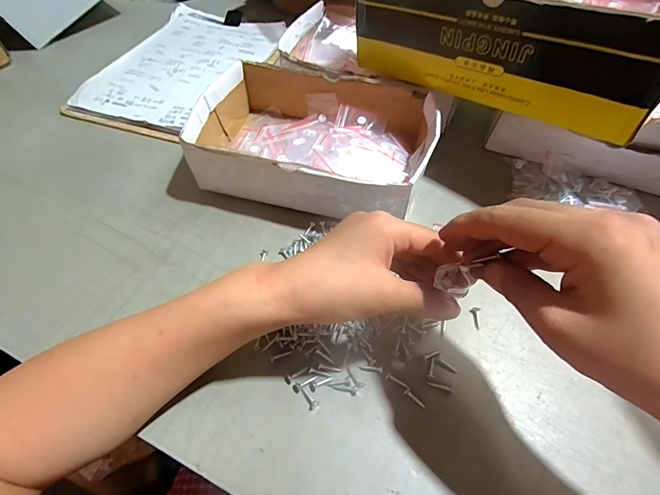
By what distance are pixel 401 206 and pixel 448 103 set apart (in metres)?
0.185

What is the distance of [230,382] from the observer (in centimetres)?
27.9

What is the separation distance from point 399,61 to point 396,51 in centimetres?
1.1

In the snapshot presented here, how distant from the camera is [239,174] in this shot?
1.130ft

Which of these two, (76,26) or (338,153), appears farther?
(76,26)

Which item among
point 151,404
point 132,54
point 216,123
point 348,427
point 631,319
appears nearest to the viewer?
point 631,319

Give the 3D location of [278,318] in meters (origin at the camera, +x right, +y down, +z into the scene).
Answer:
(-0.032, 0.045, 0.221)

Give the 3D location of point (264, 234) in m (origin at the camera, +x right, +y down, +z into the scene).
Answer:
(-0.068, -0.014, 0.366)

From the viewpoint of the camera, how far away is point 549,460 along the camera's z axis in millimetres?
253

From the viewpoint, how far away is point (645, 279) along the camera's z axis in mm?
145

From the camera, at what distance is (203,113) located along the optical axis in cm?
37.6

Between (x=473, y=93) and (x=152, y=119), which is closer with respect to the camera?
(x=473, y=93)

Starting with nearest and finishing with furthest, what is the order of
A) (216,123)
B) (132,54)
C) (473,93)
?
(473,93) < (216,123) < (132,54)

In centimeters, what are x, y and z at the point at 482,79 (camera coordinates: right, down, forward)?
(15.3, -16.9, 35.1)

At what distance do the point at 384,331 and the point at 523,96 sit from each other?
0.261m

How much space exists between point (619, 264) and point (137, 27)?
2.529 ft

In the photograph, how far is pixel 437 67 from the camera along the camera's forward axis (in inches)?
14.74

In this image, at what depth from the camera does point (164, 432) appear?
0.856 ft

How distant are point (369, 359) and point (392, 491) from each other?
0.089 meters

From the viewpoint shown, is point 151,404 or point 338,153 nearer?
point 151,404

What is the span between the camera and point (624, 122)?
297mm

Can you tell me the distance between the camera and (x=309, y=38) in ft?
1.674

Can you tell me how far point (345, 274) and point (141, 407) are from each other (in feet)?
0.530
